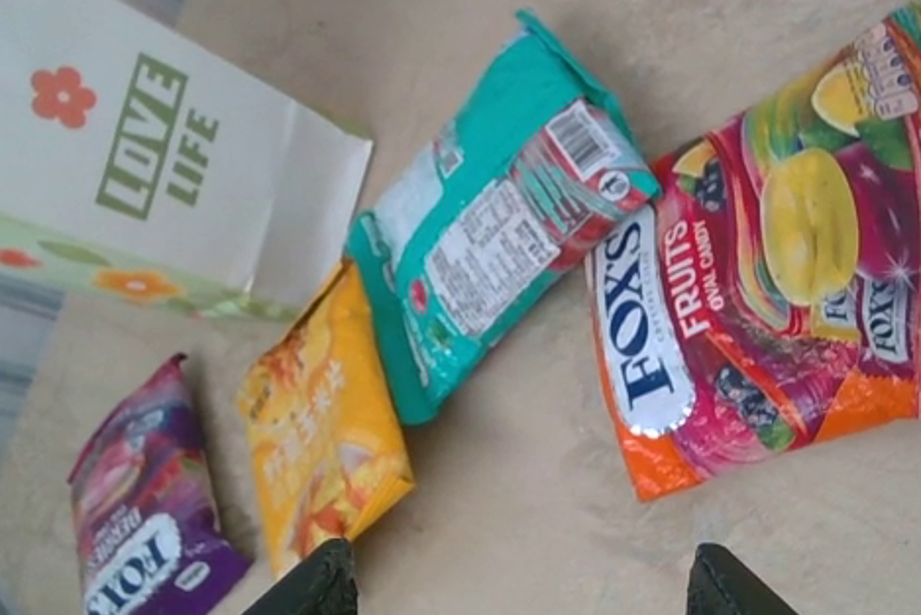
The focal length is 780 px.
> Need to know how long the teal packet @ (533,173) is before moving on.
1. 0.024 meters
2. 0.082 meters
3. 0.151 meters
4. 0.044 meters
3. 0.151 meters
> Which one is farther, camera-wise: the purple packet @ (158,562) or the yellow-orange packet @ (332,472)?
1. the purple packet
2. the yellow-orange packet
1. the purple packet
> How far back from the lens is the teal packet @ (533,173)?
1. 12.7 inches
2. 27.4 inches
1. 12.7 inches
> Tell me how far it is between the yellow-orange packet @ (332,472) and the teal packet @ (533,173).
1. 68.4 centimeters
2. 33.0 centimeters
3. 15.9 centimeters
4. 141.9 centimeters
3. 15.9 centimeters
